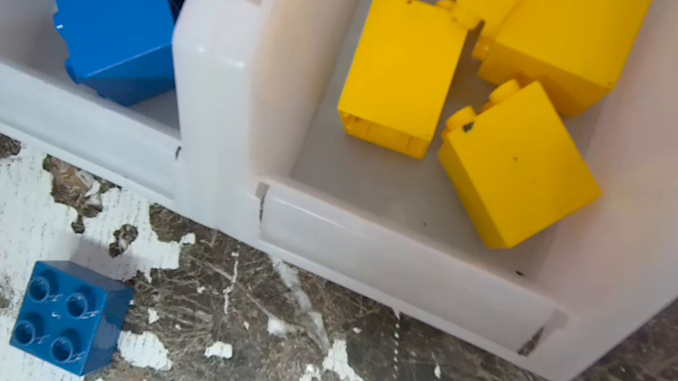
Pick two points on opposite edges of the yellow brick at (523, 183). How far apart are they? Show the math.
Physical span ≈ 3.9 cm
Edges: (482, 110), (548, 226)
Span in the image = √((548 - 482)² + (226 - 110)²) = 133 px
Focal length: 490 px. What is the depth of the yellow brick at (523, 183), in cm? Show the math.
Depth = focal length · physical span / span in the image = 490 · 3.9 / 133 = 14.4 cm
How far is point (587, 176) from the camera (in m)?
0.146
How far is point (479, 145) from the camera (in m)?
0.150
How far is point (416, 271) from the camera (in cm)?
14.6
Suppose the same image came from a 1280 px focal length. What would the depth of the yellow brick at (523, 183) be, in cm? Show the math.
Depth = focal length · physical span / span in the image = 1280 · 3.9 / 133 = 37.5 cm
